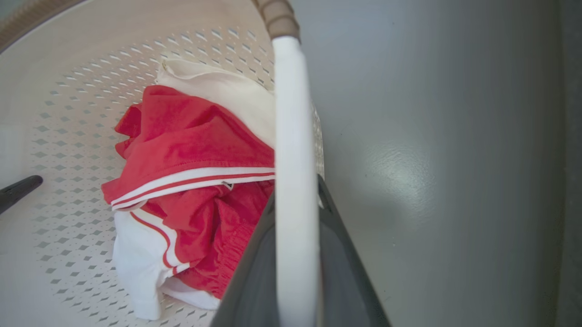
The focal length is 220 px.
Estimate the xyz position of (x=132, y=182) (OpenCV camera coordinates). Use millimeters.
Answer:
(-129, 17, 178)

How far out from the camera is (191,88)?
0.20 meters

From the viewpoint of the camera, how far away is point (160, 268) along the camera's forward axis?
180 millimetres

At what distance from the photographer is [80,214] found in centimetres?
22.3

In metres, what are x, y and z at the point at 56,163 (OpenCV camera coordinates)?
(-0.230, 0.001, 0.207)

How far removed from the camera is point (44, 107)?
0.605 feet

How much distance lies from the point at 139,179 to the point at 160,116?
0.05m

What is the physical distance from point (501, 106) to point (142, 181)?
31.8 centimetres

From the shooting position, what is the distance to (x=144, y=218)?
19.1cm

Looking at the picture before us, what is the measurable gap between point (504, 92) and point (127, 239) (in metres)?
0.37

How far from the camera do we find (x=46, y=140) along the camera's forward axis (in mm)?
196

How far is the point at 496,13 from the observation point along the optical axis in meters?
0.20

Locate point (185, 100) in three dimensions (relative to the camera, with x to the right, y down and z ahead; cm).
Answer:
(-9.0, -5.3, 18.8)

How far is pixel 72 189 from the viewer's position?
220 millimetres

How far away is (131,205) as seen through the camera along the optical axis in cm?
19.2
